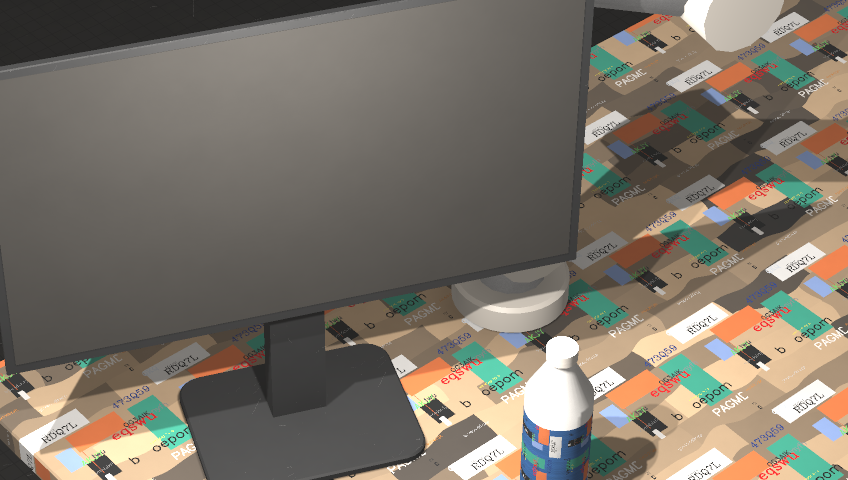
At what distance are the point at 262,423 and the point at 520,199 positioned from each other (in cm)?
34.9

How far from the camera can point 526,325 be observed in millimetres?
2616

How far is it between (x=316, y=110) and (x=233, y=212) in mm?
129

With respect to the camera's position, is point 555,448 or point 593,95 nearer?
point 555,448

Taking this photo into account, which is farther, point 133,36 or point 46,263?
point 133,36

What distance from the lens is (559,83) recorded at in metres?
2.333

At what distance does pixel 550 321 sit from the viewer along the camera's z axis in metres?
2.631

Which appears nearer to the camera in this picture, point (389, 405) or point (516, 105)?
point (516, 105)

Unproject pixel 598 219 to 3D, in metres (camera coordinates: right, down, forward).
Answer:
(0.191, -0.022, 2.764)

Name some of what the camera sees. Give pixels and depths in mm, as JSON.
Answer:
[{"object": "monitor", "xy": [287, 203], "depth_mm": 2324}]

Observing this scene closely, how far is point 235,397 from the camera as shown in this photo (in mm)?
2534

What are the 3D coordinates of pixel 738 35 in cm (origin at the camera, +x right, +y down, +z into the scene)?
(30.1, -19.6, 241.0)

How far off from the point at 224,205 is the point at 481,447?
1.282ft

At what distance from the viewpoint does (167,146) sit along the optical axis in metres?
2.238

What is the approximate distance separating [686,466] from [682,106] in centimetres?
57.6

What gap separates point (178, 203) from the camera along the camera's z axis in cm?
228.4

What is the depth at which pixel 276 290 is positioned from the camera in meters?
2.390

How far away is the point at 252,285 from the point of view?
93.57 inches
